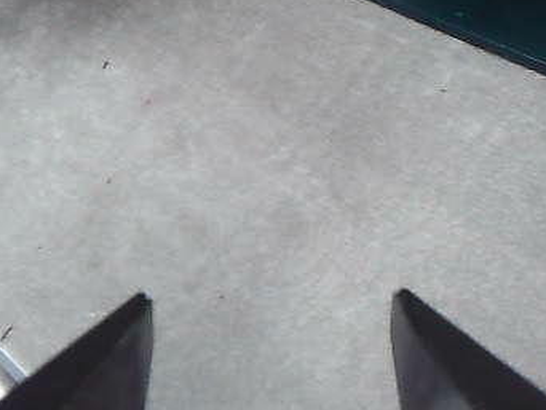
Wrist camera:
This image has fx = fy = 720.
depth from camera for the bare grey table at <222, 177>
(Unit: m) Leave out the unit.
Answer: 0.363
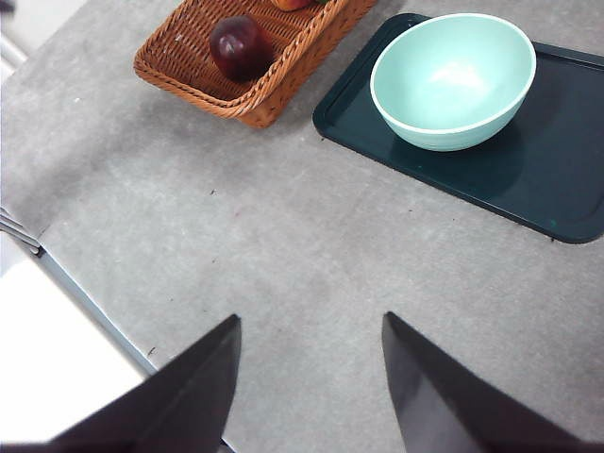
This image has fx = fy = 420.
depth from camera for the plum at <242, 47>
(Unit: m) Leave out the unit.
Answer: 0.441
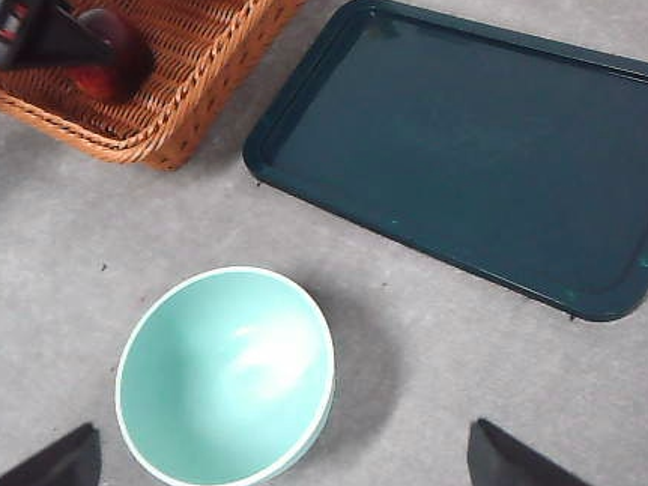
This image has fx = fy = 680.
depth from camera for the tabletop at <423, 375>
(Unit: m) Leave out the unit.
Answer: 0.374
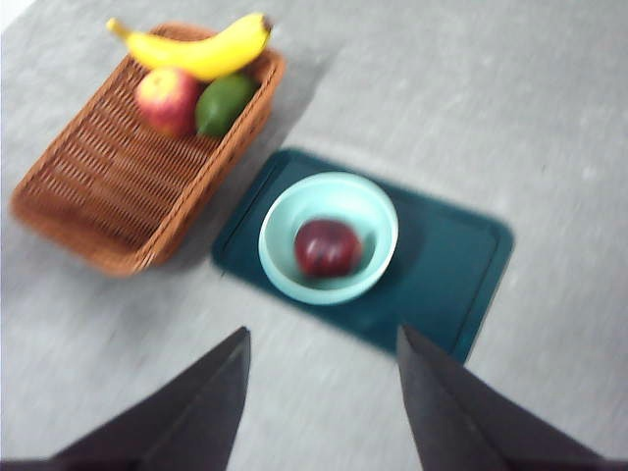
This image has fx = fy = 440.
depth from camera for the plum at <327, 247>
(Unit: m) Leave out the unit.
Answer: 0.377
